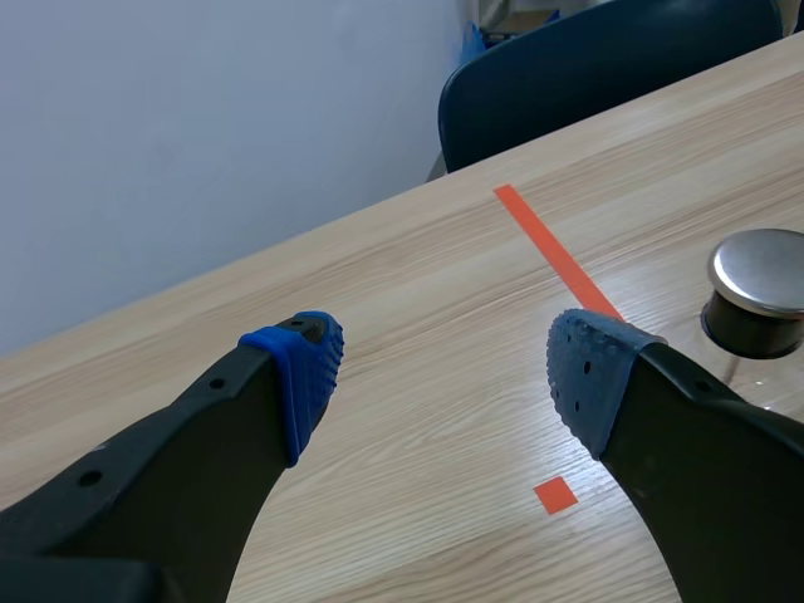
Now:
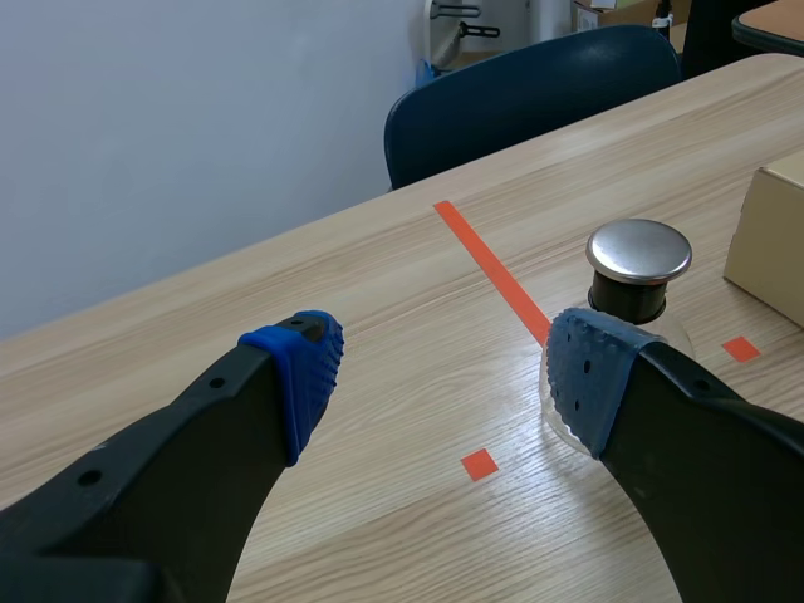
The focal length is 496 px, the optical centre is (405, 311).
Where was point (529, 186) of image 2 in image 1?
[601, 168]
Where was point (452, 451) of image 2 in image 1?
[524, 478]
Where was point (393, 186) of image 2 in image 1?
[448, 169]
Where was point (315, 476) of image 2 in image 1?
[373, 498]
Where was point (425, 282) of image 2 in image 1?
[487, 278]
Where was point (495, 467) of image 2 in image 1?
[574, 500]
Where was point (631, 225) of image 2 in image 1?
[765, 237]
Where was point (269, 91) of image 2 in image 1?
[312, 64]
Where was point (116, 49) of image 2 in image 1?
[157, 28]
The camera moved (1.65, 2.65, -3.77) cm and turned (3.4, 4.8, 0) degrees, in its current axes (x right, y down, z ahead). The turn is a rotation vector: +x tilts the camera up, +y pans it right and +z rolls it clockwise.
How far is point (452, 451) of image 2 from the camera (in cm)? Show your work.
Match in image 1: (524, 478)
Lens distortion: small
With the camera's turn undone = (524, 478) rotated by (-3.4, -4.8, 0) degrees = (483, 508)
Disparity in y = 508 - 451 = 57 px
Pixels from centre = 508 - 311 = 197 px
Depth = (focal length * move down - pixels from centre * move ahead) / disparity = (496 * 2.65 - 197 * (-3.77)) / 57 = (1314.4 - (-742.69)) / 57 = 2057.09 / 57 = 36.1 cm
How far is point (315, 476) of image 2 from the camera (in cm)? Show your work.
Match in image 1: (373, 498)
Lens distortion: small
With the camera's turn undone = (373, 498) rotated by (-3.4, -4.8, 0) degrees = (330, 534)
Disparity in y = 534 - 476 = 58 px
Pixels from centre = 534 - 311 = 223 px
Depth = (focal length * move down - pixels from centre * move ahead) / disparity = (496 * 2.65 - 223 * (-3.77)) / 58 = (1314.4 - (-840.71)) / 58 = 2155.11 / 58 = 37.2 cm
